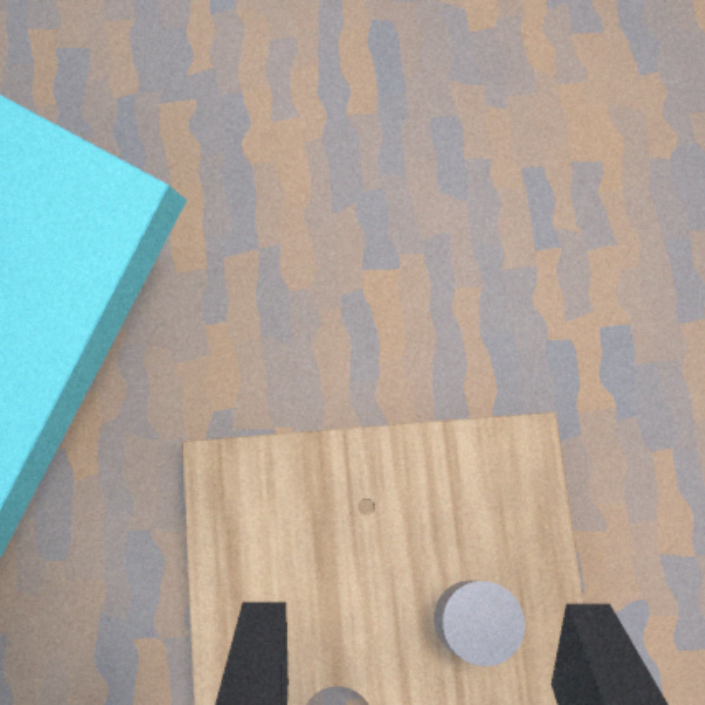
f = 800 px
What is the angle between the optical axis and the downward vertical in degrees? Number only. 15
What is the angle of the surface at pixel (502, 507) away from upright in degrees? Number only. 90
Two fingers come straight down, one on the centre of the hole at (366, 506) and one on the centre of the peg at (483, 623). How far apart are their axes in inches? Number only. 1.9
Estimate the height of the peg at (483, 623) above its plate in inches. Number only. 0.7
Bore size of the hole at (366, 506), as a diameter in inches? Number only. 0.2
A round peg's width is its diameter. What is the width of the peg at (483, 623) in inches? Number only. 0.9
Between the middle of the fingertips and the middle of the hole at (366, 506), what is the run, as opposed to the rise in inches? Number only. 1.2
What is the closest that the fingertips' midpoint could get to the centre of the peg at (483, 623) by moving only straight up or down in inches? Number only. 1.4
